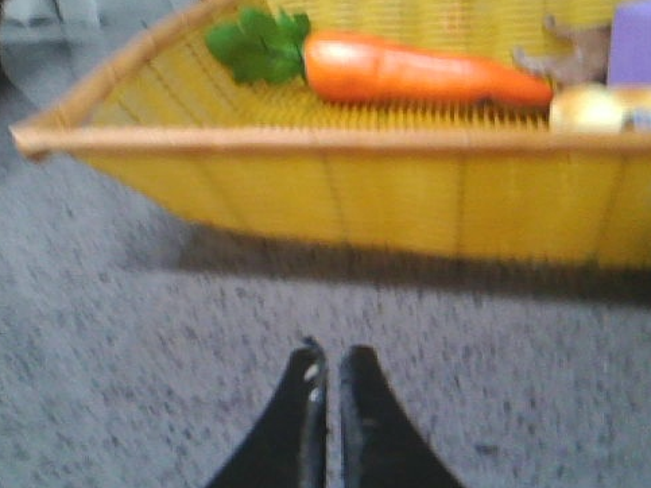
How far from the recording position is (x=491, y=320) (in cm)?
23.3

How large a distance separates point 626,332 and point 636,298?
0.020 meters

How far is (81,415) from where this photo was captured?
8.28 inches

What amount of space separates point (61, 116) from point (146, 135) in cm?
5.8

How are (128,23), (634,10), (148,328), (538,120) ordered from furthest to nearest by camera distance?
(128,23) → (538,120) → (634,10) → (148,328)

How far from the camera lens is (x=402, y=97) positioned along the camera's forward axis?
374 millimetres

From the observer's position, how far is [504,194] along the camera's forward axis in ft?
0.699

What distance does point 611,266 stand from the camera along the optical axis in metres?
0.243

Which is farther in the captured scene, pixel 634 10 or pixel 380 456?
pixel 634 10

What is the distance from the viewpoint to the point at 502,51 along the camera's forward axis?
0.425 m

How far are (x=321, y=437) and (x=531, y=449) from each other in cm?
12.1

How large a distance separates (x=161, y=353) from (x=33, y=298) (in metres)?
0.070

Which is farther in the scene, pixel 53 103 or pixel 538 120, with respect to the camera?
pixel 53 103

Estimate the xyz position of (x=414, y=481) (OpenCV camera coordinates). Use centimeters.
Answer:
(1.0, 2.6, 7.5)

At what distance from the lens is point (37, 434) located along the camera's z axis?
8.07 inches

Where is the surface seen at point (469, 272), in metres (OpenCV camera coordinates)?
(0.056, 0.011, 0.256)

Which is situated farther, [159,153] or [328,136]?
[159,153]

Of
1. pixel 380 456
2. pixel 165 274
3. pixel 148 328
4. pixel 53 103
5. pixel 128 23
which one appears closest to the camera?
pixel 380 456

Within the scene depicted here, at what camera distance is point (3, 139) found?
0.407 meters

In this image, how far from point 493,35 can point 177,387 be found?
1.042 feet

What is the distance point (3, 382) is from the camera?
0.225m

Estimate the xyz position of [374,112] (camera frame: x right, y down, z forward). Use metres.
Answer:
(0.028, -0.077, 0.382)

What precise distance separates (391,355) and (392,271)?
47mm
